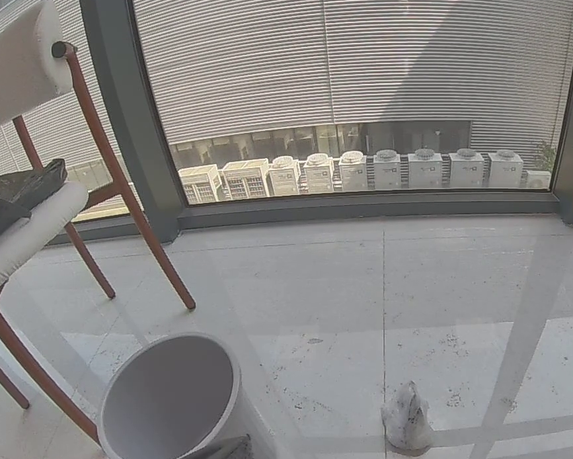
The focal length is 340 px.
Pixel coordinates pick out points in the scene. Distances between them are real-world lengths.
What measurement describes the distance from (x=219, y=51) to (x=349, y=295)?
853mm

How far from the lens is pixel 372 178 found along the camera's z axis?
3.901 ft

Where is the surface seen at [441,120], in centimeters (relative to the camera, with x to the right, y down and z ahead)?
(47.4, -36.8, 101.8)

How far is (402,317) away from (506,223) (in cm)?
53.9

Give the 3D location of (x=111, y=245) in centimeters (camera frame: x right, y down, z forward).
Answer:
(-73.4, 5.0, 145.6)

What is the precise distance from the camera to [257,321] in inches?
34.73

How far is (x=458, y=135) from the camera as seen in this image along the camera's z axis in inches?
40.30

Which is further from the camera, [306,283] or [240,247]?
[240,247]

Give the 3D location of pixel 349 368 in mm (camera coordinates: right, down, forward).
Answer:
(123, 293, 689)

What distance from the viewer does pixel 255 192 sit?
1.338 meters

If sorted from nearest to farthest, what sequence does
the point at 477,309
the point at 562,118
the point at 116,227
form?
the point at 477,309 → the point at 562,118 → the point at 116,227

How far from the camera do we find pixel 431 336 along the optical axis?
0.693m

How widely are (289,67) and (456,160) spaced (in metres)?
0.624

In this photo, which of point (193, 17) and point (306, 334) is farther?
point (193, 17)

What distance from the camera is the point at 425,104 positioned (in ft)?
3.305

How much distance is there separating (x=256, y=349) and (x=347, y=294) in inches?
10.55

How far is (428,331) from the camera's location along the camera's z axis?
0.705 m

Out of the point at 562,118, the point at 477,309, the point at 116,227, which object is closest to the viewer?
the point at 477,309

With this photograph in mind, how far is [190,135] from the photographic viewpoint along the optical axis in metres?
1.267

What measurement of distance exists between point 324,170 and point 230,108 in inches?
14.92

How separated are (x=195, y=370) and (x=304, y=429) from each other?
23.1 cm

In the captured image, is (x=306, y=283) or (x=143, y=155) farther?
(x=143, y=155)

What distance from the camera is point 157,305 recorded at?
103.8 cm
